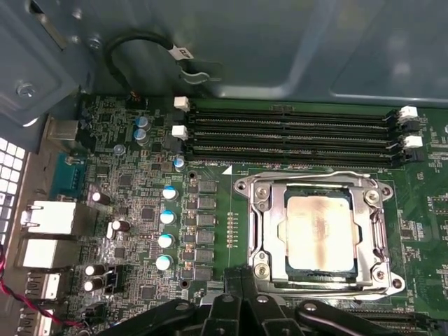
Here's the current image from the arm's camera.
the cpu cover at column 262, row 232 ↔ the point at column 167, row 78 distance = 4 inches
the point at column 321, row 180 z distance from camera = 7 inches
depth order the cpu cover at column 262, row 232 vs the point at column 195, row 33 - farther = the cpu cover at column 262, row 232
the point at column 311, row 182 depth estimate = 7 inches
depth to the point at column 167, row 78 = 7 inches
which farther the point at column 192, row 44 vs the point at column 245, row 202 = the point at column 245, row 202
depth at the point at column 261, row 65 = 7 inches
